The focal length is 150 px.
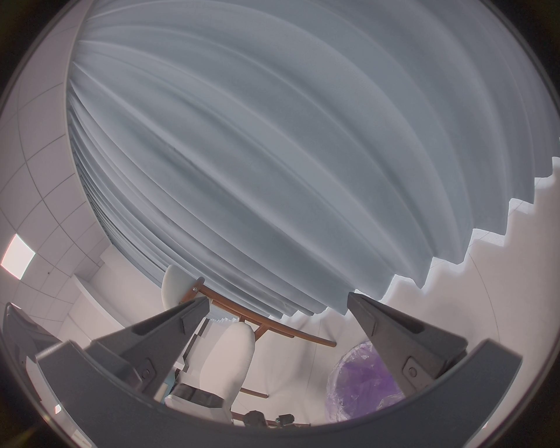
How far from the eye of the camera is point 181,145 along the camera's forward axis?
355mm

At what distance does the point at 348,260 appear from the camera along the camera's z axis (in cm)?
48.9

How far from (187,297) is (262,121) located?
49.3 centimetres

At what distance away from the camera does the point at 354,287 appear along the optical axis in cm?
67.8

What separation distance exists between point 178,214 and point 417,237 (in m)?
0.920

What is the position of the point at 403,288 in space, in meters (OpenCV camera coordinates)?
(0.536, 0.272, 0.501)

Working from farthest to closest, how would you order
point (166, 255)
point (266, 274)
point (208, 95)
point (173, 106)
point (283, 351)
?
point (166, 255), point (283, 351), point (266, 274), point (173, 106), point (208, 95)

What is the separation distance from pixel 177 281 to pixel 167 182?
0.356 metres

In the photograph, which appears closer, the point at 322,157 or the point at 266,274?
the point at 322,157

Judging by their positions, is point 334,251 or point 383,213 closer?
point 383,213

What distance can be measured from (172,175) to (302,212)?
49.3 centimetres

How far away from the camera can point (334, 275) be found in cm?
66.2

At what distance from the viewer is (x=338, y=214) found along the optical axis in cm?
46.7

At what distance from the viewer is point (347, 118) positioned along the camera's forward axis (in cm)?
26.7

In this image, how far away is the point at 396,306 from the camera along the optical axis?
47.8cm

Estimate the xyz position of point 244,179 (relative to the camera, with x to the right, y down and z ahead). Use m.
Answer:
(-0.094, -0.126, 0.400)

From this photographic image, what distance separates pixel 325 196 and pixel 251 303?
2.904ft

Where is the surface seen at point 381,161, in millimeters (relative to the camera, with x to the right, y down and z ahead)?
(250, -154, 303)

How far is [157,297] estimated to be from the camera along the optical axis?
227.1cm

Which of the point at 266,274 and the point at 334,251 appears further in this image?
the point at 266,274

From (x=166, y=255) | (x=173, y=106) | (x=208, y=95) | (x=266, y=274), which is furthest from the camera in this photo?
(x=166, y=255)

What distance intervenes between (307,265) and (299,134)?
49.9 centimetres

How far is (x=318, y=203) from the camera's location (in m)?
0.454
